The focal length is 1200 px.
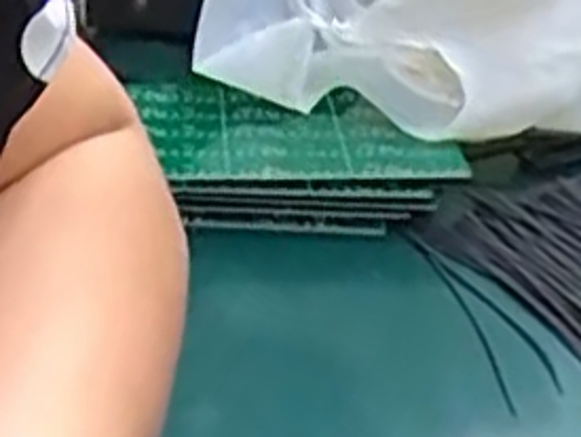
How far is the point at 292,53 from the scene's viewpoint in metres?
0.507

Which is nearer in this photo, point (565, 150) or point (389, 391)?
point (389, 391)

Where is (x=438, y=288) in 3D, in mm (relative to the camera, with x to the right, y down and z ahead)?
(54, 26, 441)

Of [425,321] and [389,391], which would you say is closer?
[389,391]

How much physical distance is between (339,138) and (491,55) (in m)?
0.070

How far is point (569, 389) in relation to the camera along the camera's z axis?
37.8 centimetres

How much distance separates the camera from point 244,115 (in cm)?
51.2

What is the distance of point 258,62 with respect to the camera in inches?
20.02

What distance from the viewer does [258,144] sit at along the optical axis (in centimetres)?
48.7

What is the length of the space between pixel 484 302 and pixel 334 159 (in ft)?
0.286

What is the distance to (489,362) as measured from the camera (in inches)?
15.57

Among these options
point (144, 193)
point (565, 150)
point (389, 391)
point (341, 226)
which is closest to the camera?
point (144, 193)

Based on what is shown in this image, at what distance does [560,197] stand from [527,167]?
0.149ft

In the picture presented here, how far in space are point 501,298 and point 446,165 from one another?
67 mm

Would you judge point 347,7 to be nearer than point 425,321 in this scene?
No

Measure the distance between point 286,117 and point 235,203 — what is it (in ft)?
0.171

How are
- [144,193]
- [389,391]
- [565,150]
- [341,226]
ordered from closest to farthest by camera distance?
[144,193] < [389,391] < [341,226] < [565,150]

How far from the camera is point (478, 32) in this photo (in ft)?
1.573

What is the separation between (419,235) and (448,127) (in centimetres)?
5.0

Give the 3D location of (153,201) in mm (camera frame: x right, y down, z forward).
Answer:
(-39, -5, 344)

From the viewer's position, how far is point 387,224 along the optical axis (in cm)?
46.9

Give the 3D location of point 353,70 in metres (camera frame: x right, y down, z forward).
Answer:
(0.026, -0.062, 0.500)

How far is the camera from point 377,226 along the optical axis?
1.549 ft
